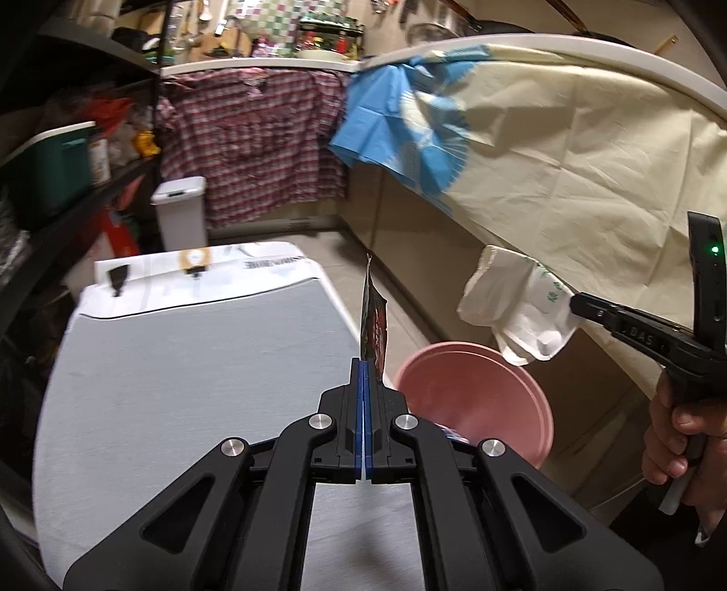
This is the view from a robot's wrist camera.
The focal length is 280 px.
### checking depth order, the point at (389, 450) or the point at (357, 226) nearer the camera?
the point at (389, 450)

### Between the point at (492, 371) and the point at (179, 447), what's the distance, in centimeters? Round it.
about 47 cm

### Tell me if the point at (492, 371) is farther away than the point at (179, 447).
yes

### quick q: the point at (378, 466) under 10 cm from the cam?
yes

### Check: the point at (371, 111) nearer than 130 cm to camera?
yes

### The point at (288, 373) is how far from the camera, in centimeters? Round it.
about 30 cm

